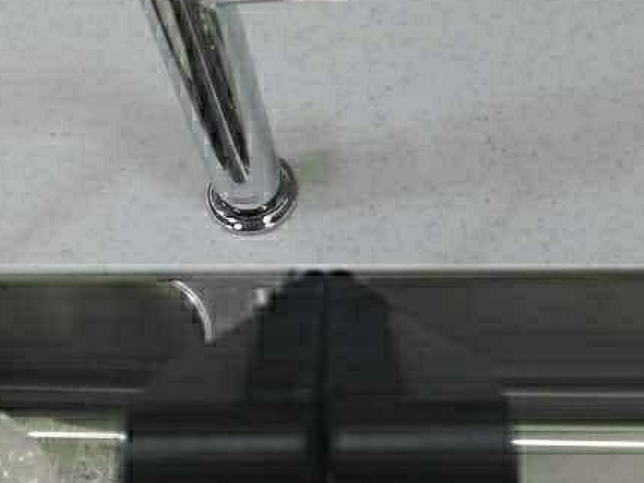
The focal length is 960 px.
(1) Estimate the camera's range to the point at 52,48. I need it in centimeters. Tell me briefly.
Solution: It's roughly 61.9 cm from the lens.
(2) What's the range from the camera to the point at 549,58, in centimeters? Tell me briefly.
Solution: That's 56.7 cm.
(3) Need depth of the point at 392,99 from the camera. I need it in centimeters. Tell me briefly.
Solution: It's 56.8 cm away.
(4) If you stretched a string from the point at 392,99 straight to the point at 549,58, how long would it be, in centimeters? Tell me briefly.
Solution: Estimated: 9.7 cm.
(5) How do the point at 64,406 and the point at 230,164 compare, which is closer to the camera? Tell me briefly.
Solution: The point at 230,164 is closest.
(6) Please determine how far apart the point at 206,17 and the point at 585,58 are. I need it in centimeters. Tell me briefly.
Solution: Around 26.1 cm.
